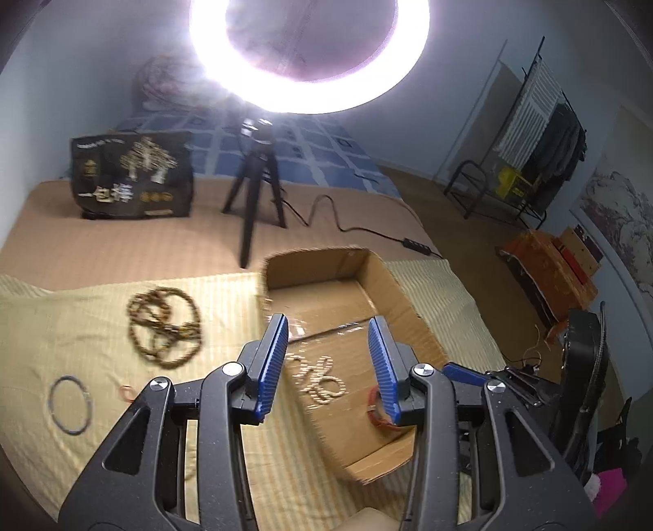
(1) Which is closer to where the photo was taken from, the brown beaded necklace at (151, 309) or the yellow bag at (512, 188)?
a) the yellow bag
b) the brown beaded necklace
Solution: b
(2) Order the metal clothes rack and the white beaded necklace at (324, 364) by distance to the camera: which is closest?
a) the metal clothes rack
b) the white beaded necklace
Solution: b
